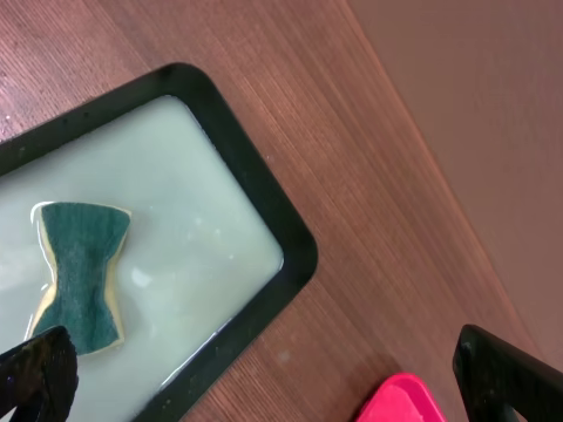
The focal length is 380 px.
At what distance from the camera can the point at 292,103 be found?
36.9 cm

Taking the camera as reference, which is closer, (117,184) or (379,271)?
(117,184)

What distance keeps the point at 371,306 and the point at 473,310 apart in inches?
6.98

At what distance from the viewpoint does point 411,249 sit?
0.430 m

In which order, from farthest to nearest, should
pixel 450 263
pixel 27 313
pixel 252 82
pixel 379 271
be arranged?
pixel 450 263 > pixel 379 271 > pixel 252 82 > pixel 27 313

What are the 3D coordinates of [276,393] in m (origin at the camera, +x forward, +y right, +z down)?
(0.307, -0.005, 0.148)

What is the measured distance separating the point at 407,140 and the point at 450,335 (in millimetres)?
234

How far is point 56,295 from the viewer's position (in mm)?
209

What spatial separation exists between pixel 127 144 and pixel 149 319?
4.91 inches

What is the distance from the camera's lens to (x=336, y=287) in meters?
0.361

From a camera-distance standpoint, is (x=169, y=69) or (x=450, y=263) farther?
(x=450, y=263)

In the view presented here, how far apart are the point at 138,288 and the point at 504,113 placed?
1.267 ft

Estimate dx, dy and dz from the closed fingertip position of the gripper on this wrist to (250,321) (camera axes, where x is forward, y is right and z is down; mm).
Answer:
(190, -19, 49)

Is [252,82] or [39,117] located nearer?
[39,117]

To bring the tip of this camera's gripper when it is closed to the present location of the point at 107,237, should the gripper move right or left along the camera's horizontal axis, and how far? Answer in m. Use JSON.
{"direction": "left", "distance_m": 0.101}

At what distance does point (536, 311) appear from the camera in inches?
20.12

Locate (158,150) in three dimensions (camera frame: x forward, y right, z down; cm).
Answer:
(28.3, -9.2, -4.5)

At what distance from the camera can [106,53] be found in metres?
0.276

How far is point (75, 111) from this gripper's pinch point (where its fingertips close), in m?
0.195

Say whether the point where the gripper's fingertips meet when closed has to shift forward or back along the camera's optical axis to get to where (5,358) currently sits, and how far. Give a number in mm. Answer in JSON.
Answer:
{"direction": "back", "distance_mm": 23}

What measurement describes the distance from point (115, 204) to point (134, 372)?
11.4 cm

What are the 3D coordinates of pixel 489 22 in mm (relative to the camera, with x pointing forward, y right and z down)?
(359, 193, -175)

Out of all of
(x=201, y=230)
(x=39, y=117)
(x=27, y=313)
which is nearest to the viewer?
(x=27, y=313)

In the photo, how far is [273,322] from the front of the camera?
1.040 feet

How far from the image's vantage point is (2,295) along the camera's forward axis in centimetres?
21.4

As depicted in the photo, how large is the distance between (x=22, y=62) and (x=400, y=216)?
0.372 metres

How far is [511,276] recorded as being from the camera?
1.658 feet
